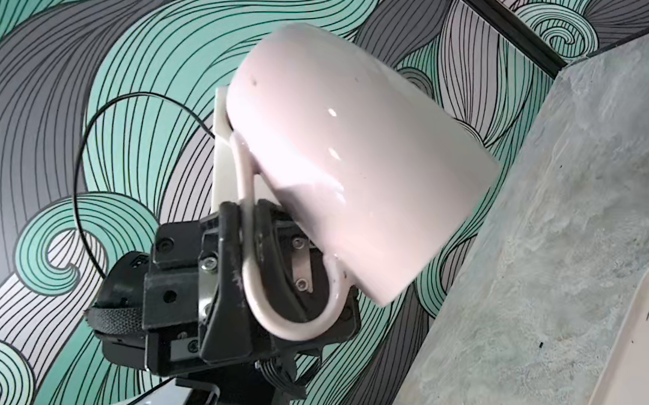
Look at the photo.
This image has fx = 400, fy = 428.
Query: What's the distance between the point at 374,41 and the point at 532,3?
A) 0.044 m
B) 0.292 m
C) 0.156 m
D) 0.083 m
Result: B) 0.292 m
Query: Less than 0.5 m between the lens and the point at 374,41?
A) No
B) Yes
Result: A) No
Query: Is the point at 532,3 nearer to the point the photo was taken from than the point at 634,176?
A) No
B) Yes
Result: A) No
